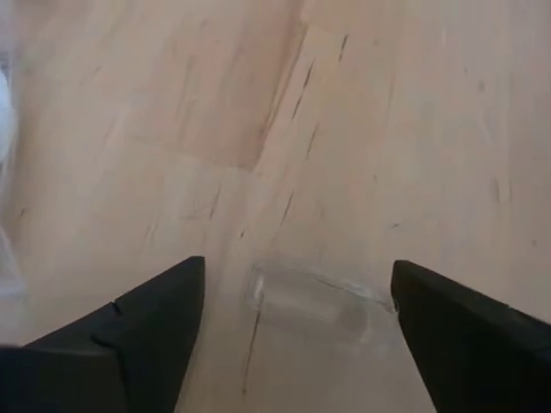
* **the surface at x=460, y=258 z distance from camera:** 124mm.
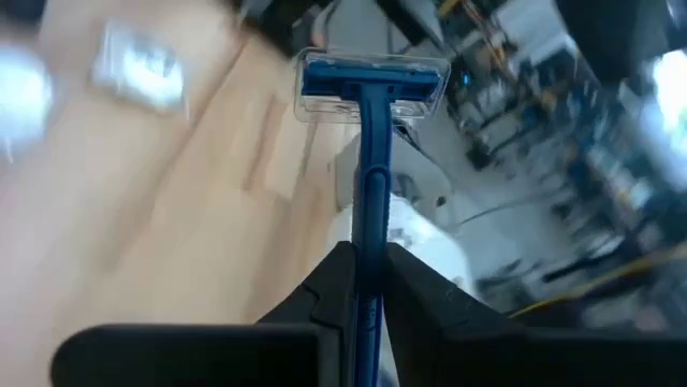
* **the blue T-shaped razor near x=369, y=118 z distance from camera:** 97mm.
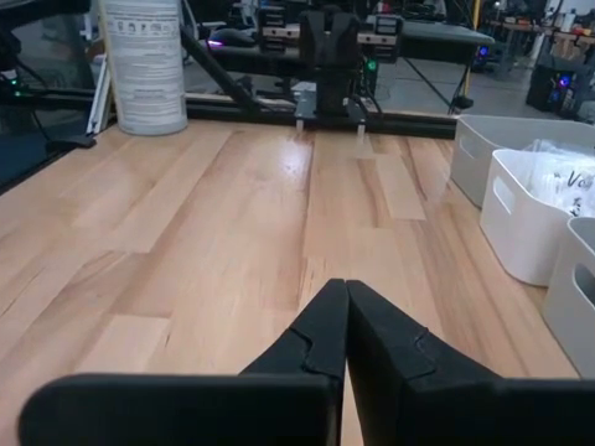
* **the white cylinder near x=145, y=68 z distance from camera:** 584mm.
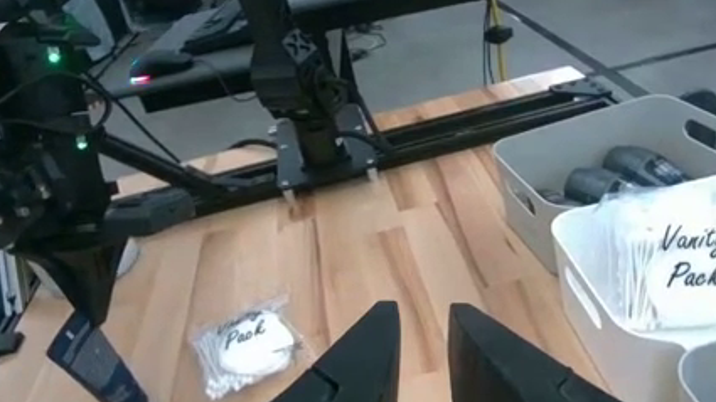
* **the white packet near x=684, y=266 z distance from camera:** 366mm.
